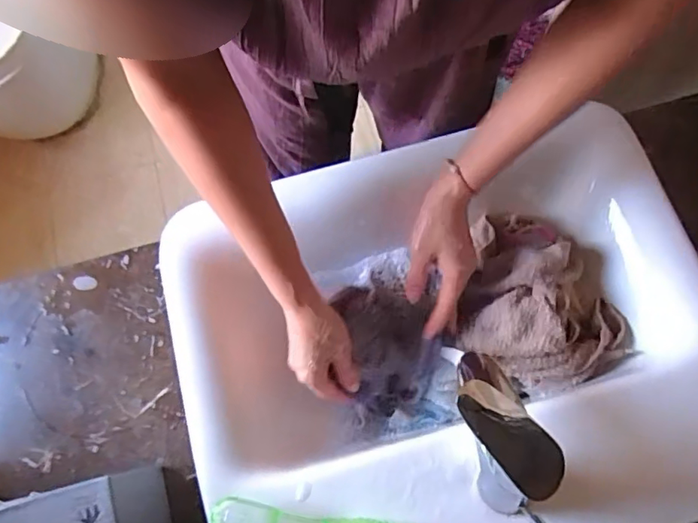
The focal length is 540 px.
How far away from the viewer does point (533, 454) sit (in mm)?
399

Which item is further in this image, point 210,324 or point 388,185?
point 388,185

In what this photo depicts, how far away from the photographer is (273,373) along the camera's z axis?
58.4cm

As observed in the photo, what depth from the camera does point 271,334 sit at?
59.9cm

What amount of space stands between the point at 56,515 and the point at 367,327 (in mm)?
337

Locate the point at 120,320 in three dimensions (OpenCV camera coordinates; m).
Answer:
(-0.279, 0.072, 0.661)

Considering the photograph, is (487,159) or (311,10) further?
(487,159)

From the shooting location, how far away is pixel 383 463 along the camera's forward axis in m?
0.519

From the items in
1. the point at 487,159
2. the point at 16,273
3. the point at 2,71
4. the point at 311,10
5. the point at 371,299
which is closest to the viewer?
the point at 311,10

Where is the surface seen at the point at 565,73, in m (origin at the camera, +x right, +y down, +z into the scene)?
(0.178, -0.155, 0.444)

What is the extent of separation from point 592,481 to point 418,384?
19.1 centimetres

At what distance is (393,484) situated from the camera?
508 mm

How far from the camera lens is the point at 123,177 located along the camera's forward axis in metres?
1.389

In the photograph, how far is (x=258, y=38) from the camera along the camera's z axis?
1.197ft

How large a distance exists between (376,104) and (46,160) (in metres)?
1.106

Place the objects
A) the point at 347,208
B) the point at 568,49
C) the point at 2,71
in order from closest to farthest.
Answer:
the point at 568,49 → the point at 347,208 → the point at 2,71

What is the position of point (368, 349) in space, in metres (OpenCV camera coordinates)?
(0.022, 0.096, 0.587)

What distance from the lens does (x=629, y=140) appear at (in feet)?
1.892

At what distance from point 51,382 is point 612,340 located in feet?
2.081

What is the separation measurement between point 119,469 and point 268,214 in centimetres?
35.3

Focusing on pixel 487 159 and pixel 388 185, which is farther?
pixel 388 185

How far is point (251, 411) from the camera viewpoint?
0.555 metres

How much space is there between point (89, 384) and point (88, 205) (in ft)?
2.879
